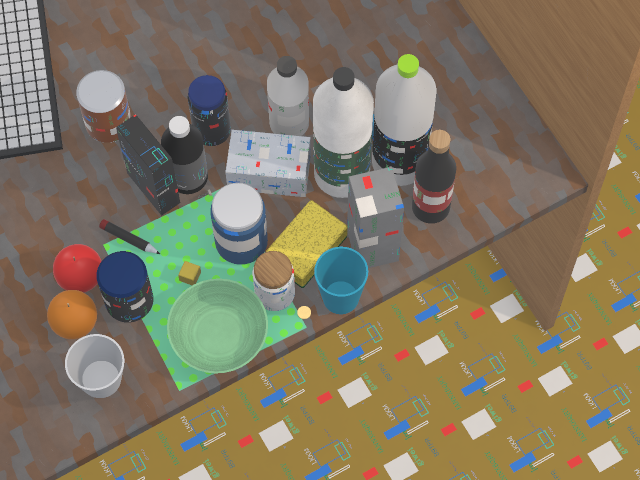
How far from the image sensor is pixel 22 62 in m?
2.747

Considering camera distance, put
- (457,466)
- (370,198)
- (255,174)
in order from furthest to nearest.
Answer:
(457,466)
(255,174)
(370,198)

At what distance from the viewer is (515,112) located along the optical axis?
8.945ft

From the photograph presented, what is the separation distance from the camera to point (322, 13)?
280.0 centimetres

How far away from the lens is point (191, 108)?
260.7 cm

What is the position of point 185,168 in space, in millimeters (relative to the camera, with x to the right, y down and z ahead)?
(-203, -108, 2588)

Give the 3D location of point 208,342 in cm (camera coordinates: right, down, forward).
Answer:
(-16.7, 15.4, 257.0)

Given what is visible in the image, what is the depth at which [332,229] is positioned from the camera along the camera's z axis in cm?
260.4

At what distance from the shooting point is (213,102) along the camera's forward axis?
8.482 ft

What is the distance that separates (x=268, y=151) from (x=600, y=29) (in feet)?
1.844

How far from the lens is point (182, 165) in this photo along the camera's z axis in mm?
2577

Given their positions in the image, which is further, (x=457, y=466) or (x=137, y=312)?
(x=457, y=466)

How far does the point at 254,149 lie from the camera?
2630 millimetres

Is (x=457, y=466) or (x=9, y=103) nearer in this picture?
(x=9, y=103)

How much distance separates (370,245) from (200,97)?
1.125 ft

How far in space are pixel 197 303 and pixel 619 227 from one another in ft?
3.565

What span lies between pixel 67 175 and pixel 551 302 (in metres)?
0.958
